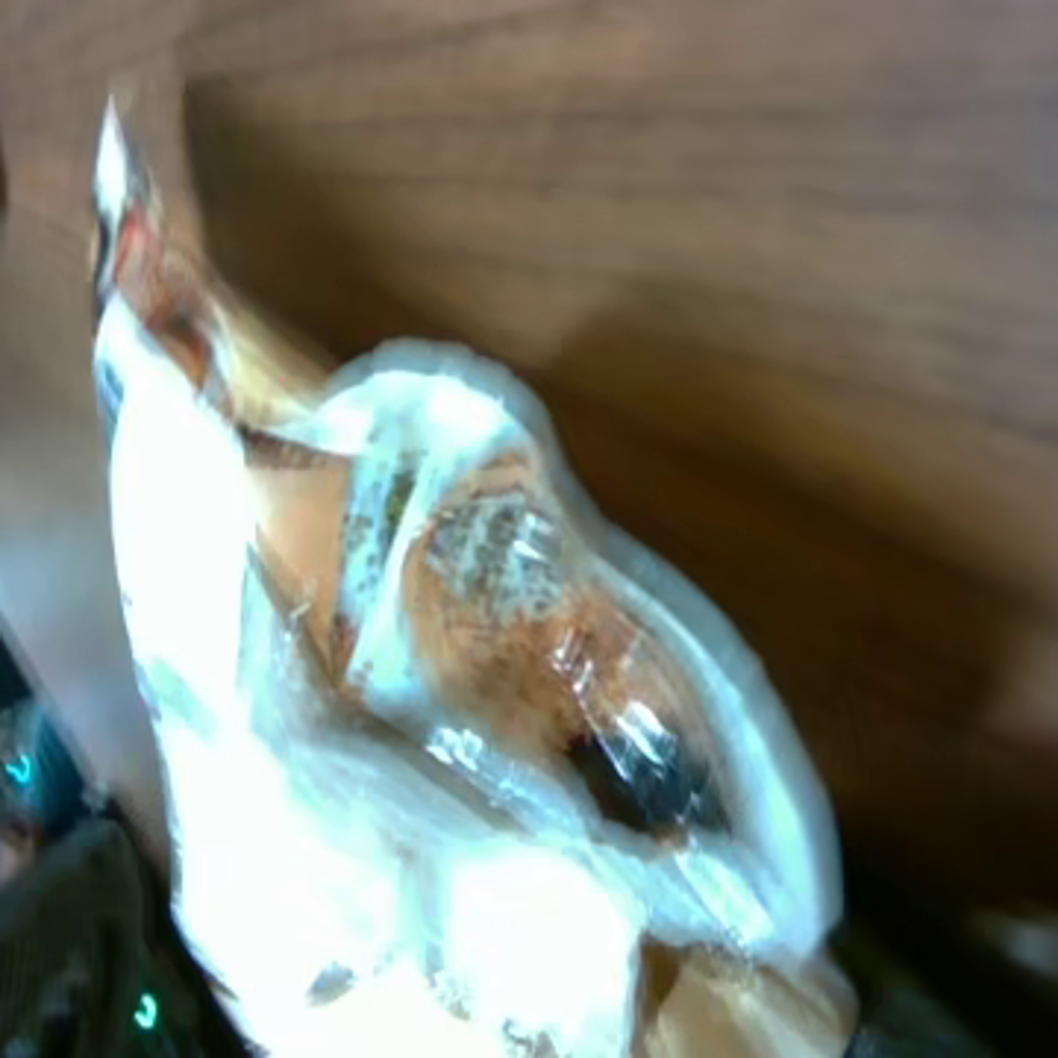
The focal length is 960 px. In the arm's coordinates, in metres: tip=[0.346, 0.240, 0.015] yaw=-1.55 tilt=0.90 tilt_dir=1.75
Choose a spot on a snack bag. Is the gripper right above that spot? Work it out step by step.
Snack bag: pixel (498, 794)
Going straight down, the gripper lands at: (462, 871)
Offset right in the picture ≈ 0.001 m
Offset up in the picture ≈ 0.010 m
Picture right, in the arm's axes = (cos(yaw), sin(yaw)) = (cos(-1.55), sin(-1.55)) = (0.021, -1.000)
Picture up, in the arm's axes = (-sin(yaw), cos(yaw)) = (1.000, 0.021)
Move = offset right · picture right + offset up · picture up = 0.001 · (0.021, -1.000) + 0.010 · (1.000, 0.021) = (0.010, -0.001) m
Goal = tip + move = (0.346, 0.240) + (0.010, -0.001) = (0.356, 0.239) m
Distance to move = √(0.010² + (-0.001)²) = 0.010 m
Lined up (within 0.02 m)? 0.010 < 0.02, so yes
